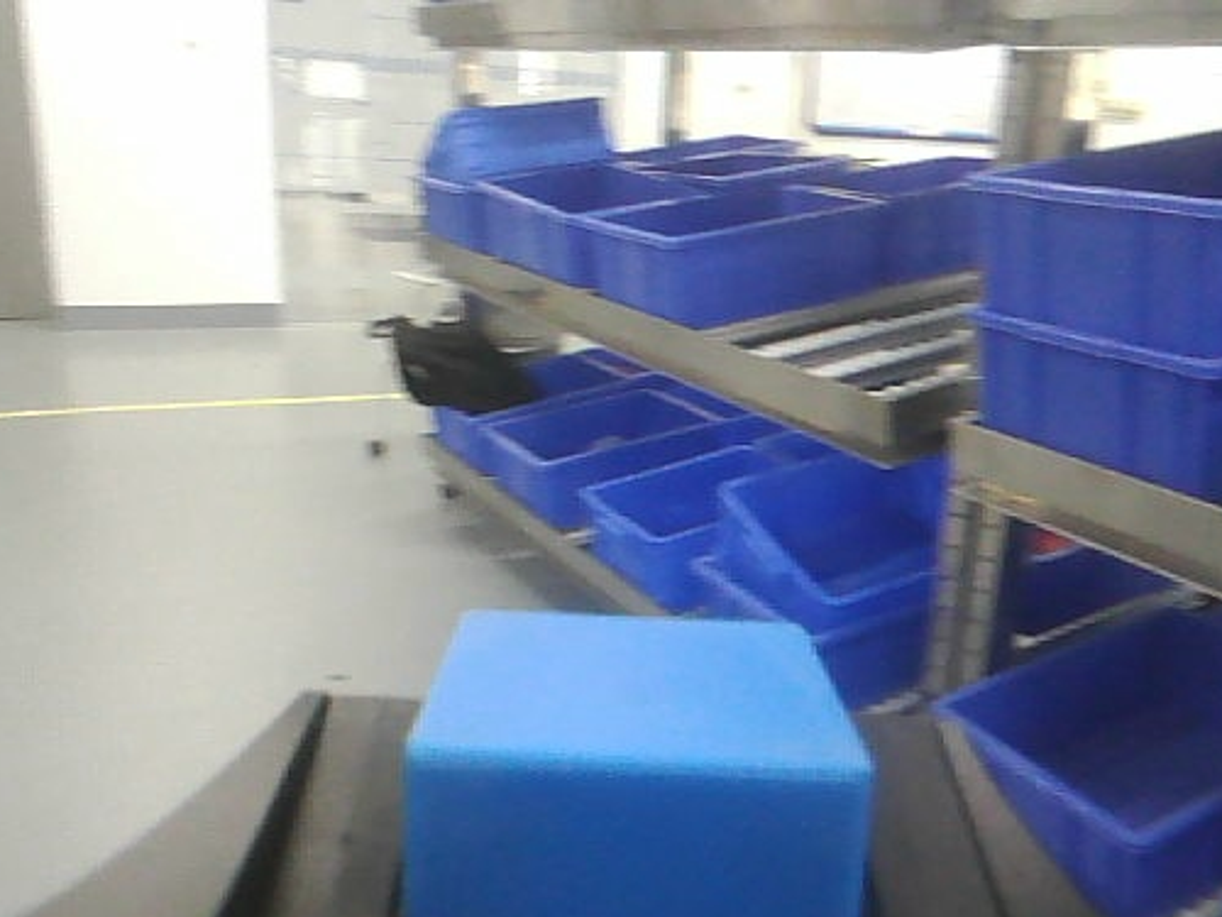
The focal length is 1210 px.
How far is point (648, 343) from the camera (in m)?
2.158
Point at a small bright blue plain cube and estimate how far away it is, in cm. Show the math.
Pixel: (634, 869)
Edge pixels: (407, 882), (861, 890)
Size in pixels = √((861 - 407)² + (890 - 882)²) = 454 px
Physical size ≈ 3.3 cm
Distance from the camera = focal length × physical size / size in pixels = 1210 × 3.3 / 454 = 8.8 cm
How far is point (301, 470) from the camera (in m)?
4.288
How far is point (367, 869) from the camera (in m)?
0.093
